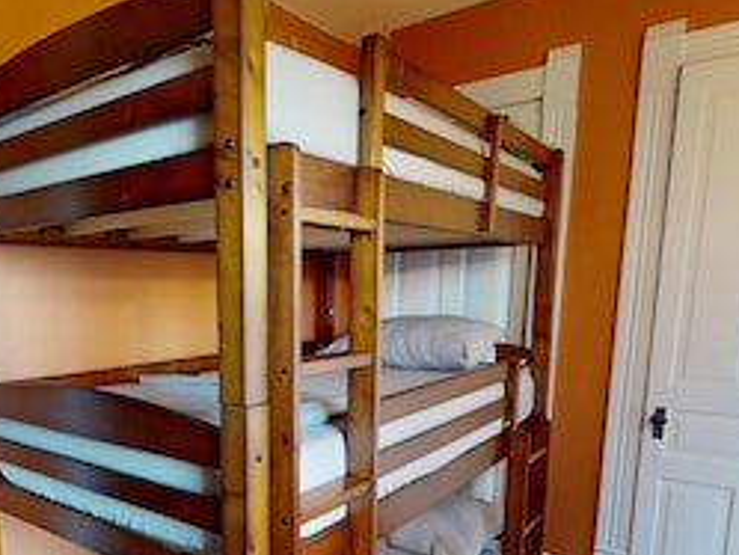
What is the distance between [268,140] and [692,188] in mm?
2100

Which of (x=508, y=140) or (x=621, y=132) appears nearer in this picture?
(x=508, y=140)

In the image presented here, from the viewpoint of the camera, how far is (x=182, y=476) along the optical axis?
1.11 metres

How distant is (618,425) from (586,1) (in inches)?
66.4

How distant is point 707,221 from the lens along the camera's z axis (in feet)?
9.07

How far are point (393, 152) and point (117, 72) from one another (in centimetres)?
61

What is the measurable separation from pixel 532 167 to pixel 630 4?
0.81m

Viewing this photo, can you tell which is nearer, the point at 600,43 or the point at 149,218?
the point at 149,218

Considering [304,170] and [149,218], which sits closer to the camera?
[304,170]

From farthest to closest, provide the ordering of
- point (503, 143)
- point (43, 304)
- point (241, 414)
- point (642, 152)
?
point (642, 152) → point (503, 143) → point (43, 304) → point (241, 414)

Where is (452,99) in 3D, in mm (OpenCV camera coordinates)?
(153, -412, 1706)

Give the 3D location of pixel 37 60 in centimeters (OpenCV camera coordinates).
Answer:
(-71, -46, 123)

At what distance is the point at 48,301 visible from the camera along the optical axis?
1.76m

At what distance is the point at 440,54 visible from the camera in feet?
10.5

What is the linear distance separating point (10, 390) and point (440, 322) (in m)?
1.54

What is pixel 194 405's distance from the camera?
55.6 inches

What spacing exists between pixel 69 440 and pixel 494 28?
2.57m

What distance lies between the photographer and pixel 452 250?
10.3ft

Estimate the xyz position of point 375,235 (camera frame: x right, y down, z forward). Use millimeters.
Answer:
(-15, -72, 1312)

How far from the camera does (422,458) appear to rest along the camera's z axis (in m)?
1.69

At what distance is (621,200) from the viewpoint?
2869 millimetres

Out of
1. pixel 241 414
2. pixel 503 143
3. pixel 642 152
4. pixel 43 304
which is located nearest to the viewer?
pixel 241 414

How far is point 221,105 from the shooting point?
1001mm
